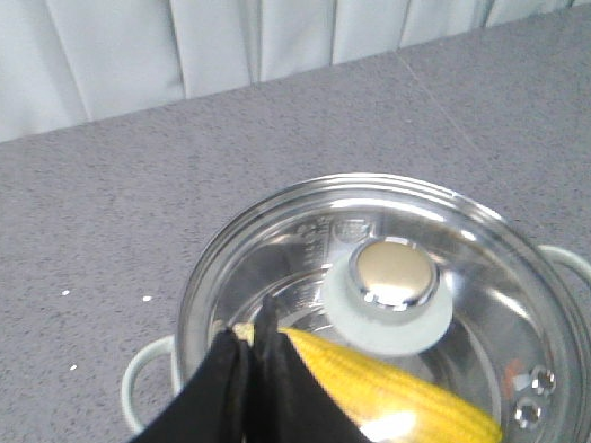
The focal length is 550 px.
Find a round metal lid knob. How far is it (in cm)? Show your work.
Position in the image: (394, 275)
Edge pixels: (358, 286), (431, 260)
Size in the image = sqrt((431 - 358)**2 + (286 - 260)**2) = 77 px
Real size ~ 4.1 cm
Depth = focal length * real size / size in the image = 550 * 4.1 / 77 = 29.3 cm
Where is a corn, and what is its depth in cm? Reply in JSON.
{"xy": [419, 422], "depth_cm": 33.2}
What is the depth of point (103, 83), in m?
0.612
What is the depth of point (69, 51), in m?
0.567
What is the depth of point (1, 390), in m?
0.456
